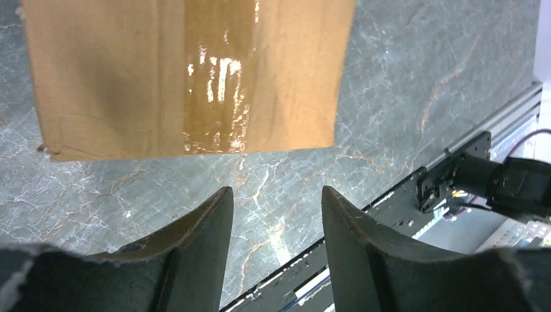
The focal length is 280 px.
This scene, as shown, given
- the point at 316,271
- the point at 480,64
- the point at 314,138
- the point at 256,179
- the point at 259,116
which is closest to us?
the point at 259,116

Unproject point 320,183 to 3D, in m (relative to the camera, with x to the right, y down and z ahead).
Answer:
(0.049, 0.033, 0.348)

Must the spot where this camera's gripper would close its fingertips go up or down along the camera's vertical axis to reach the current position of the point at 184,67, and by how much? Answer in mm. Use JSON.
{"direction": "up", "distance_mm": 69}

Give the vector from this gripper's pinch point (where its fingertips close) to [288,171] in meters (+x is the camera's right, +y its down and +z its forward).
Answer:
(0.012, -0.002, 0.170)

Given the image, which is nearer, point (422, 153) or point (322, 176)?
point (322, 176)

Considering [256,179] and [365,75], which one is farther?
[365,75]

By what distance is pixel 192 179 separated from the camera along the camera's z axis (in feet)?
0.874

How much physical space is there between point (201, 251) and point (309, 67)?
15.2 centimetres

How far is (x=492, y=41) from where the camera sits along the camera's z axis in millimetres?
455

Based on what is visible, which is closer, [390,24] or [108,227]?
[108,227]

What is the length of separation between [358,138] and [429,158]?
170mm

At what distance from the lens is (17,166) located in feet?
0.654

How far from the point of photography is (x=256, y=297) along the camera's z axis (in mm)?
346

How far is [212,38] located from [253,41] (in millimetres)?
26

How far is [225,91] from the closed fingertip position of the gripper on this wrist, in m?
0.074

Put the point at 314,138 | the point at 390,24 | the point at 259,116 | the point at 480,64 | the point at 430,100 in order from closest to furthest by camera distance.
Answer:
the point at 259,116
the point at 314,138
the point at 390,24
the point at 430,100
the point at 480,64

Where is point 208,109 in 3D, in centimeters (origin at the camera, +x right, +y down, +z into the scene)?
(-4.4, -2.9, 17.3)

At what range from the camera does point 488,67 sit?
469 mm

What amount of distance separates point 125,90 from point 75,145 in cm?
3.7

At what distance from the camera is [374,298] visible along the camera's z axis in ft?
0.216

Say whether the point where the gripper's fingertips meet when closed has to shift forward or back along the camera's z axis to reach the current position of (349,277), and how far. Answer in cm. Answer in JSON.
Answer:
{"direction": "back", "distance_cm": 6.0}

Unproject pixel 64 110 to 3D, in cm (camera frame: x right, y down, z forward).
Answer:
(-10.4, -2.2, 13.4)

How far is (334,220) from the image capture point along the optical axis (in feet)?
0.360

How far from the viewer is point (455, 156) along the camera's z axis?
47.6 cm

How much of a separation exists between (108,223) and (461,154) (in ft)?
1.717

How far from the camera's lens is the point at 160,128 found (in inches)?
6.30

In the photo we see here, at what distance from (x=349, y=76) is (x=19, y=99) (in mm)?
298
